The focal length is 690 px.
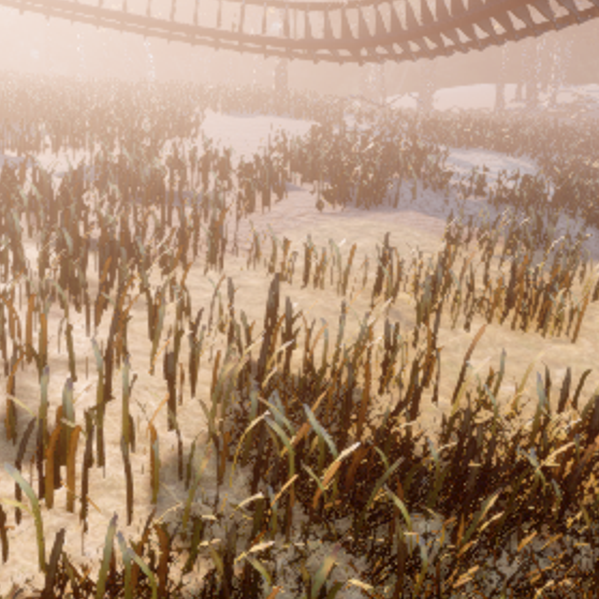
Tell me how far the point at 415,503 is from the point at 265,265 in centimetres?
764

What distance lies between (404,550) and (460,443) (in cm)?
218

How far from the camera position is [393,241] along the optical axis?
1737cm

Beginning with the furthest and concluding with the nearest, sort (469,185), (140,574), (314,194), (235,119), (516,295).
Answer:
(235,119) → (469,185) → (314,194) → (516,295) → (140,574)

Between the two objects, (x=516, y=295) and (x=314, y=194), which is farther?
(x=314, y=194)

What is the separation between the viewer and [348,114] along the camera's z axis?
45976mm

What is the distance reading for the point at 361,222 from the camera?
734 inches

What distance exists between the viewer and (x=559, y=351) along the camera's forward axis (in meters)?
12.1

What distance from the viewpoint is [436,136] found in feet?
135

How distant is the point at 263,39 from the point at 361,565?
80.1 ft

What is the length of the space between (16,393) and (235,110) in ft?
119

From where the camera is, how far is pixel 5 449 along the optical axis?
7286mm

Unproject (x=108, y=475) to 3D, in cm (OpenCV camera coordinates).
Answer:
(-204, 188, 710)

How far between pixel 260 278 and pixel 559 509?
7701 mm

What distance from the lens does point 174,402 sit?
822 cm

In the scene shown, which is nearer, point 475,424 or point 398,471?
point 398,471

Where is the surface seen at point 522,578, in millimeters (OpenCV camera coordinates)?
(2040, 2585, 6303)

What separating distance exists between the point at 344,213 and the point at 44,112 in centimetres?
1904

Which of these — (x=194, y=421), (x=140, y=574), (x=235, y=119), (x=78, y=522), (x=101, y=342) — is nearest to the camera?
(x=140, y=574)

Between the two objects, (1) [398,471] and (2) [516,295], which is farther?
(2) [516,295]

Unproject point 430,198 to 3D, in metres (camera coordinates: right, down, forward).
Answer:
(4.25, -3.27, 23.14)

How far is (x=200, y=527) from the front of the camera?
5.70 metres

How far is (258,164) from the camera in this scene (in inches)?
851
